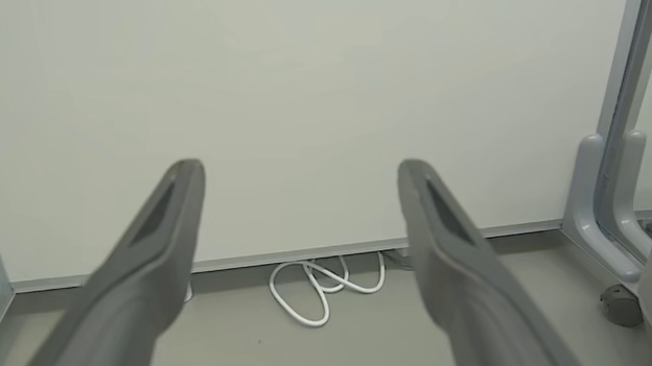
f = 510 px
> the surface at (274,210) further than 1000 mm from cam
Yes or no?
no
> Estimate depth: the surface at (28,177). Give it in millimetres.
711
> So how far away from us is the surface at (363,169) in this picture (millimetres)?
798
